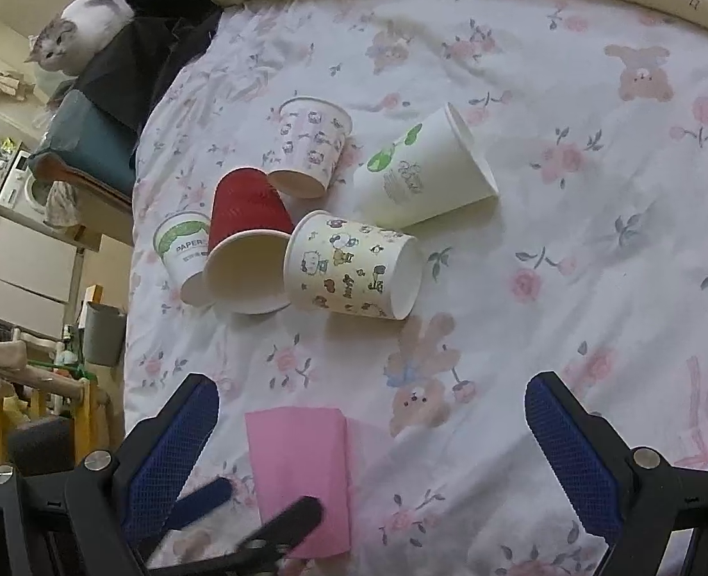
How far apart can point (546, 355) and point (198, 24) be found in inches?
46.20

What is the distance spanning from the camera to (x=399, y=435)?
231mm

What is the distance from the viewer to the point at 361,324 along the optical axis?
281 millimetres

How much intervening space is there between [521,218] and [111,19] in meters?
1.015

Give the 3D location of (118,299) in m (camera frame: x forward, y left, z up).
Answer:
(1.693, 1.155, -0.068)

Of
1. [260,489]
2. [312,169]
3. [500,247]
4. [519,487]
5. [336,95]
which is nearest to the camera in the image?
[519,487]

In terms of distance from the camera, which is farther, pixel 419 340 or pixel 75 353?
pixel 75 353

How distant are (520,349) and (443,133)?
0.437ft

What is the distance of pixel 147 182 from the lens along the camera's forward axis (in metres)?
0.564

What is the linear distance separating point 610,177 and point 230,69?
0.591m

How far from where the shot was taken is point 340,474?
8.83 inches

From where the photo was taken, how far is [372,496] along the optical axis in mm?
225

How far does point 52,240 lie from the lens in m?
2.180

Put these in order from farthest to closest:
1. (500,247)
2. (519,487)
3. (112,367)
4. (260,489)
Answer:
(112,367) → (500,247) → (260,489) → (519,487)

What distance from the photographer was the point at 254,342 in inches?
13.33

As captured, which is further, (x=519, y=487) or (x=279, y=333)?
(x=279, y=333)

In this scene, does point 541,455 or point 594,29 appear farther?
point 594,29

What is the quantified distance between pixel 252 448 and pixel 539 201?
0.240 metres

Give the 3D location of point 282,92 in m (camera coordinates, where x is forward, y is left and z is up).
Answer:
(0.455, 0.093, 0.247)

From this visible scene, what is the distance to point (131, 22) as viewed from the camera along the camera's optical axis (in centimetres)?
73.7

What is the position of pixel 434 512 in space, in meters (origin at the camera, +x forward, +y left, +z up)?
(0.189, -0.043, -0.124)

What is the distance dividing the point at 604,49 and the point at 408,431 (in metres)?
0.307

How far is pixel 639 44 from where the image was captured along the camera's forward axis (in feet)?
0.630
